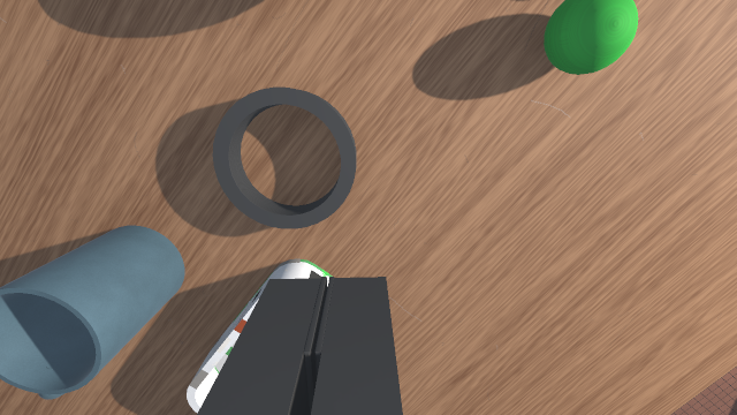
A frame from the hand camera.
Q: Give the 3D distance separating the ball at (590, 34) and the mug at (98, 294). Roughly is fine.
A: about 319 mm
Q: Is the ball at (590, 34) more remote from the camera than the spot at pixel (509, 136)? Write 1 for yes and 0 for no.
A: 0
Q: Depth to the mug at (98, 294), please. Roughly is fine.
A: about 196 mm
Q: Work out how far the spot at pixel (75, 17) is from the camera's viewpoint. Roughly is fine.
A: about 222 mm
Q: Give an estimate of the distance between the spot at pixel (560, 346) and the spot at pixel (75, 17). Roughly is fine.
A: about 456 mm
